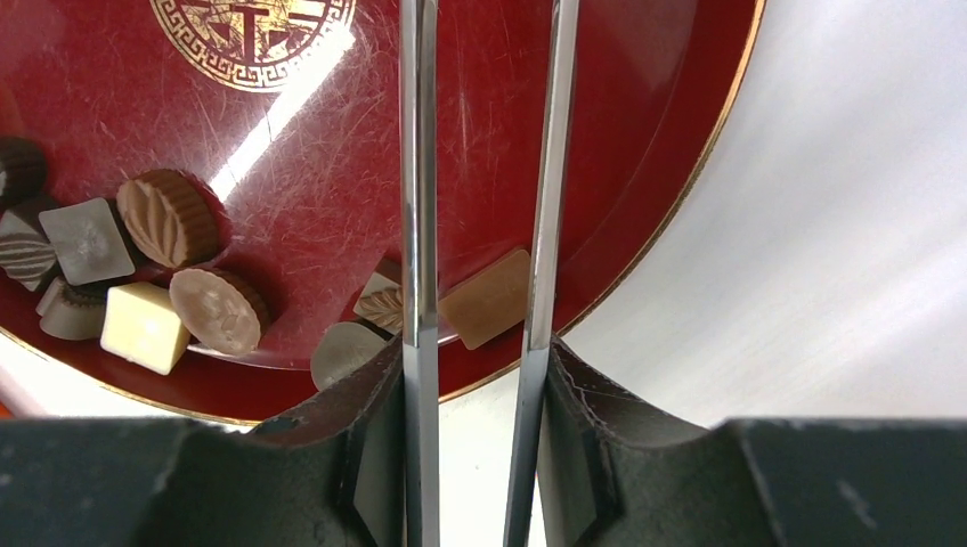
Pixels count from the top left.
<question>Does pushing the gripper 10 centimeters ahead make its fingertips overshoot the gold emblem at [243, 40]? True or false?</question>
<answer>true</answer>
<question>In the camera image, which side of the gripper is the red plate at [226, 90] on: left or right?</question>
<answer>left</answer>
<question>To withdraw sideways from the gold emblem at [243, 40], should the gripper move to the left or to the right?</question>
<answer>right</answer>
